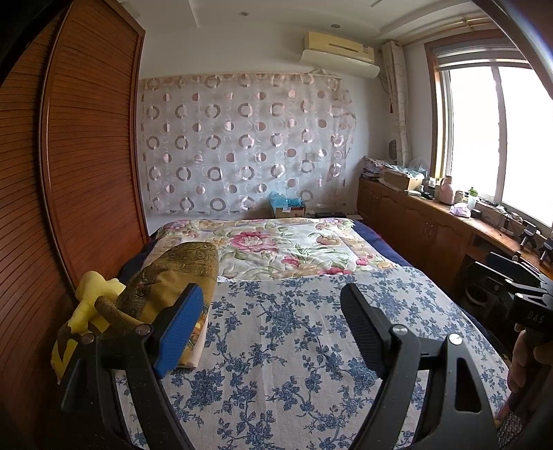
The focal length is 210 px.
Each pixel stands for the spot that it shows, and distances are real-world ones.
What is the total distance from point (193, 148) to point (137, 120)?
2.181 feet

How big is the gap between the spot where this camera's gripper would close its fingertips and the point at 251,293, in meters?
0.291

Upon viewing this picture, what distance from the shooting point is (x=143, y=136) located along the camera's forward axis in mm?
1590

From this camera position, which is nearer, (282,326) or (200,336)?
(200,336)

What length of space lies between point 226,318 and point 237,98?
6.173ft

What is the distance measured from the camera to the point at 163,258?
0.433m

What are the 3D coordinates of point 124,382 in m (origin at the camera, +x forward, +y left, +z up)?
(0.195, 0.208, -0.210)

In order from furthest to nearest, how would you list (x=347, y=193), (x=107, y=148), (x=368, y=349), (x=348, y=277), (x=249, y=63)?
(x=347, y=193) > (x=249, y=63) > (x=107, y=148) > (x=348, y=277) > (x=368, y=349)

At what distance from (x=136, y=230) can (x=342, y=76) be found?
2.234 meters

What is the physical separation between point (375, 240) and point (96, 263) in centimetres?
143.9

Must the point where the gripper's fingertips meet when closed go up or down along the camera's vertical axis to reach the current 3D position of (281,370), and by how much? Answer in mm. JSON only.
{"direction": "down", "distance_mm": 151}

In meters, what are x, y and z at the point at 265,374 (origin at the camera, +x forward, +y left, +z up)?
(0.242, 0.007, -0.186)

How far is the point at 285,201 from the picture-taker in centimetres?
195.4

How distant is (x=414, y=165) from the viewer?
5.582ft

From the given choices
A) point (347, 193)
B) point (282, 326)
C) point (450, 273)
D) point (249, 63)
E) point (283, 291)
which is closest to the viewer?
point (282, 326)

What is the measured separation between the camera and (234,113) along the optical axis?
1.677 m

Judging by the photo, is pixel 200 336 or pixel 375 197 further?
pixel 375 197

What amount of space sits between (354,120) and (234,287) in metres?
2.113

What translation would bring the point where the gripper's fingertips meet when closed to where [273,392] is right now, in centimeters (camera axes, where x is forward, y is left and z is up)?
(8.8, -0.4, -16.5)

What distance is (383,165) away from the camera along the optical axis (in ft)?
5.682

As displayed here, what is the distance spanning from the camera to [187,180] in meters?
1.833

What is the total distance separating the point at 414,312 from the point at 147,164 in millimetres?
2152

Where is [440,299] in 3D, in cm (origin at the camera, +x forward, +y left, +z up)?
(37.1, -40.1, -15.3)

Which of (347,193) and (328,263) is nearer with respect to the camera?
(328,263)

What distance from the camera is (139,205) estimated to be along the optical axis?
1.029m

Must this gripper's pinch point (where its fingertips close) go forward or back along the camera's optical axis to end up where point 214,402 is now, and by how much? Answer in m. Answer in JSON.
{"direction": "forward", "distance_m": 0.070}

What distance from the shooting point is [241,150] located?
181.7cm
